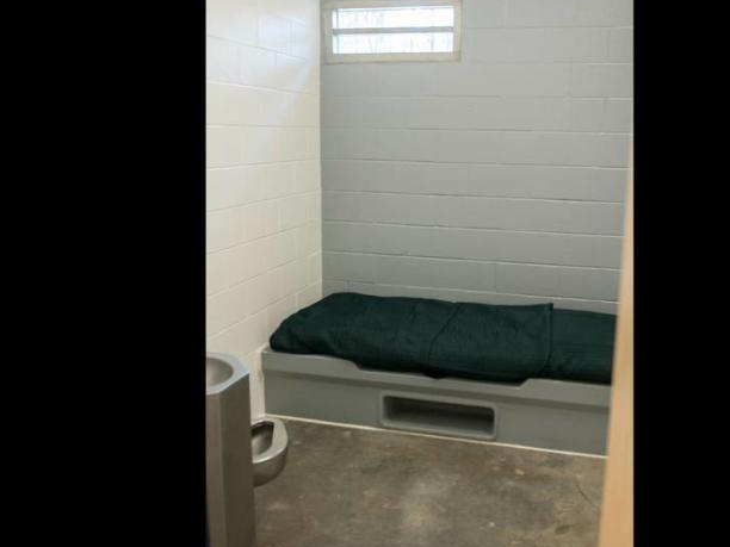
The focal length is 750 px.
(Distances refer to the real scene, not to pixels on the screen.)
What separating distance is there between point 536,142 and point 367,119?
87 centimetres

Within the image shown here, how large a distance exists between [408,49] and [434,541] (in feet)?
7.81

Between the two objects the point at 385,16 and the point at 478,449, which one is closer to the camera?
the point at 478,449

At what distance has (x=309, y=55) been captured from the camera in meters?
3.71

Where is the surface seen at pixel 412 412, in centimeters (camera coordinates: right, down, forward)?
(21, 63, 341)

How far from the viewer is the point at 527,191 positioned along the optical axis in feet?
12.1

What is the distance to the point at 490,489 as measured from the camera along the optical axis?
2788mm

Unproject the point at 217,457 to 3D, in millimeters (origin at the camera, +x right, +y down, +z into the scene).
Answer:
(-368, 460, 1913)

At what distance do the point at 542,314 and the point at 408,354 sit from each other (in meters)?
0.79

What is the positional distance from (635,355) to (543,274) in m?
3.62

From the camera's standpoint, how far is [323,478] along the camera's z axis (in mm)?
2893

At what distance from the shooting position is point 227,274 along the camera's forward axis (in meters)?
3.07

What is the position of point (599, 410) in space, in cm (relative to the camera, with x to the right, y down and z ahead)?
(94, 55, 297)

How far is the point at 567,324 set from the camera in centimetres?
340

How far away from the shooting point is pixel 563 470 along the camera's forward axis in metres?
2.92

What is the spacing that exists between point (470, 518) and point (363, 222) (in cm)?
181

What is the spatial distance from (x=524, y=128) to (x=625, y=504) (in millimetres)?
3523

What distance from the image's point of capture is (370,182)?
3.91m

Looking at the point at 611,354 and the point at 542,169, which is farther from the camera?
the point at 542,169

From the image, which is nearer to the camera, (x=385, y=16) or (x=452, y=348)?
(x=452, y=348)

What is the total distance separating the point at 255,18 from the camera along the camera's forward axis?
312 centimetres
